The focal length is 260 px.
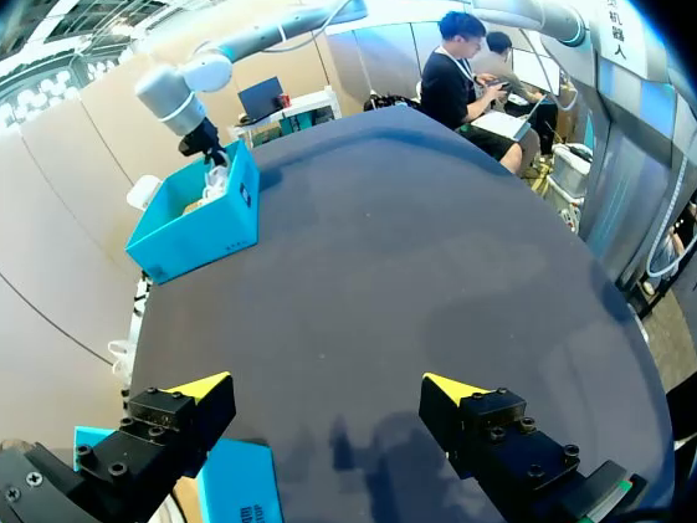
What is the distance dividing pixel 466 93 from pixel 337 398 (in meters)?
1.54

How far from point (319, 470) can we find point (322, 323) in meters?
0.21

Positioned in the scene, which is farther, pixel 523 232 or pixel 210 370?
pixel 523 232

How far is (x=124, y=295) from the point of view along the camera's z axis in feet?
4.84

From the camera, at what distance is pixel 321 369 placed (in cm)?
34.0

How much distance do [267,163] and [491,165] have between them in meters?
0.70

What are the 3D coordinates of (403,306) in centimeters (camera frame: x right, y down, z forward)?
(8.2, 6.5, 38.1)

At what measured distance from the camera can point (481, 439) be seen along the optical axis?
60 millimetres

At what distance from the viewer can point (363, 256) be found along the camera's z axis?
0.46 meters

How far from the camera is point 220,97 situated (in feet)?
6.35

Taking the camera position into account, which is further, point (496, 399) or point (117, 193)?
point (117, 193)

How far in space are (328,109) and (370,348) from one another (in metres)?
1.86

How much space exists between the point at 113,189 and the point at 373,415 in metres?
2.61

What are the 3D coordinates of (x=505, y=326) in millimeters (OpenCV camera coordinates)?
(226, 88, 321)

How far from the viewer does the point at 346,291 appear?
42.0cm

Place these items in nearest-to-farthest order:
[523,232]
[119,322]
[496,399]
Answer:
1. [496,399]
2. [523,232]
3. [119,322]

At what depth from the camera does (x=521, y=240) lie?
16.15 inches

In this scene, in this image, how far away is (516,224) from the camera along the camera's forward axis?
1.434 feet

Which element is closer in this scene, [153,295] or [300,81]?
[153,295]

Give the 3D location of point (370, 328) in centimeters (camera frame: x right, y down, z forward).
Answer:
(3.3, 9.6, 36.8)

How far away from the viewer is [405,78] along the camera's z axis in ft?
6.01

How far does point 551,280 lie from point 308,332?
1.351ft

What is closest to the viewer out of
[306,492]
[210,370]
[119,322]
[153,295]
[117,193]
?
[306,492]
